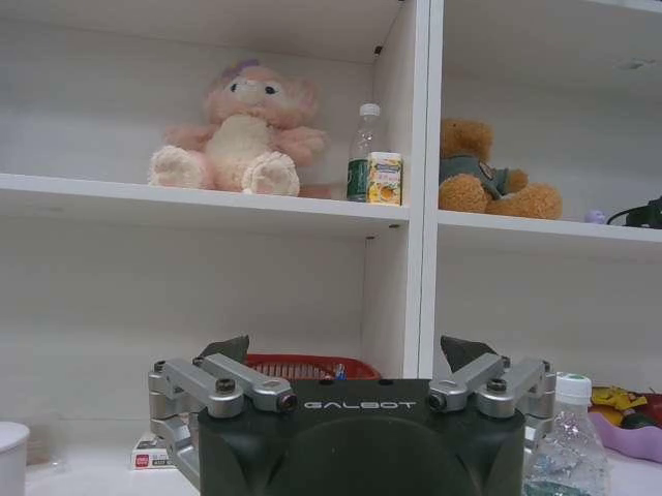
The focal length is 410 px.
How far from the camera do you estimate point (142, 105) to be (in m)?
0.711

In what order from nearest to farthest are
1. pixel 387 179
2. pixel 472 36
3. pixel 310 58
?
pixel 387 179
pixel 472 36
pixel 310 58

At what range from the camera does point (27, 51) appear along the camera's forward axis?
27.23 inches

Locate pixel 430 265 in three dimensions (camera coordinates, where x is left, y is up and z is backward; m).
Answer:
(-0.133, -0.018, -0.513)

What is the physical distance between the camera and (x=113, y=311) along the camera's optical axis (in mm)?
679

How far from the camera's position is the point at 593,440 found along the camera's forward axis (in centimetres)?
30.5

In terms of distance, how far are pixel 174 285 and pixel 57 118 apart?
352 mm

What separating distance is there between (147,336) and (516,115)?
816 millimetres

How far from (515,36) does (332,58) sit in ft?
1.040

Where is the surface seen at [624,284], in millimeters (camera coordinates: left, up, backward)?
(-608, -68, -815)

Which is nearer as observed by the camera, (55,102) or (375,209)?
(375,209)

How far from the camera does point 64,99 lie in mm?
694

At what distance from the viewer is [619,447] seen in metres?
0.631

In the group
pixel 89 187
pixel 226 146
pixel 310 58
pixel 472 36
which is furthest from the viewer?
pixel 310 58

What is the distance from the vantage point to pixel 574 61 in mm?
722

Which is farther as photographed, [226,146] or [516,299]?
[516,299]

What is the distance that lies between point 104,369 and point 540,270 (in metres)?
0.817

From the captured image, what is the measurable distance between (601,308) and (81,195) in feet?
3.023

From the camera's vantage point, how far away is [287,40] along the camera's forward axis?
0.711 m

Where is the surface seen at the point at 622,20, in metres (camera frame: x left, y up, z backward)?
(-0.453, 0.354, -0.614)

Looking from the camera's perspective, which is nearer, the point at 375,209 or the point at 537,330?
the point at 375,209

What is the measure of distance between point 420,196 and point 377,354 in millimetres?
255

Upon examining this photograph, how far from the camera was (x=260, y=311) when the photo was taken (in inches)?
28.04
